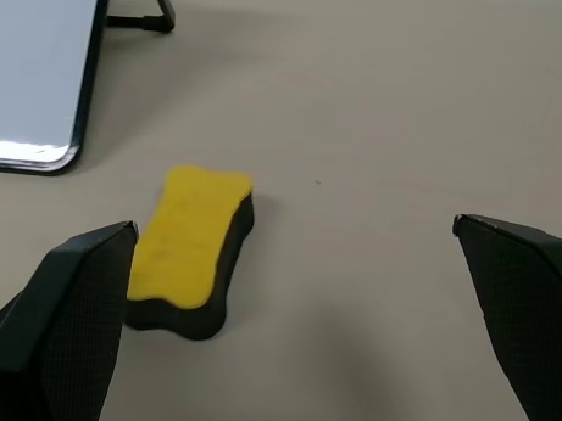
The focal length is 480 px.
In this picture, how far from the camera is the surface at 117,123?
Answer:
The surface at 117,123 has a depth from the camera of 24.3 centimeters.
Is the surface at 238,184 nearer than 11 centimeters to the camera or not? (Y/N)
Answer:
N
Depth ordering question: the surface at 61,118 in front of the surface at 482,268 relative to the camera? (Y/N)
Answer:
N
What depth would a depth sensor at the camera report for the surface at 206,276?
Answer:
The distance between the lens and the surface at 206,276 is 15.6 centimeters.
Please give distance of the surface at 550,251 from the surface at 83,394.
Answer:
The surface at 550,251 and the surface at 83,394 are 7.6 centimeters apart.
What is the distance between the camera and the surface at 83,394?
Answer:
The surface at 83,394 lies at roughly 7.2 centimeters from the camera.
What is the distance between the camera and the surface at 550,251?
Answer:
Looking through the camera, the surface at 550,251 is about 7.9 centimeters away.
